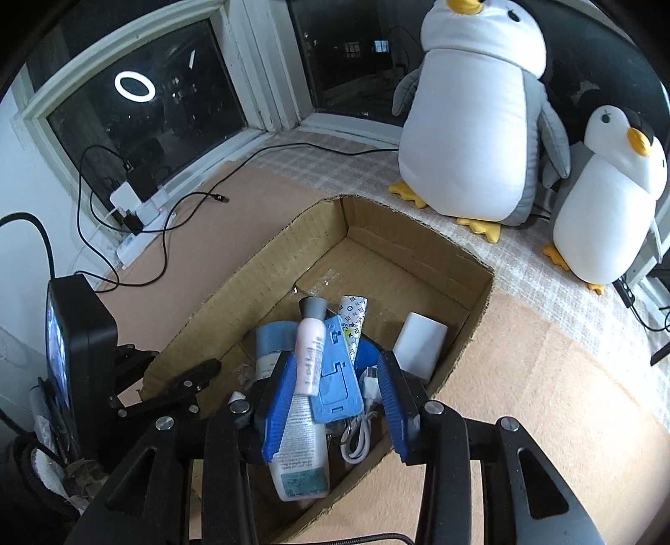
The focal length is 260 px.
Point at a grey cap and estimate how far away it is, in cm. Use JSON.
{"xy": [313, 307], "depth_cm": 22.1}
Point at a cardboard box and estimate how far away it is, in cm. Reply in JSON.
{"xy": [347, 245], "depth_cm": 27.5}
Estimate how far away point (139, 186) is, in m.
0.32
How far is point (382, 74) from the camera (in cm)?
59.9
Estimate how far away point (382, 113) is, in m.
0.39
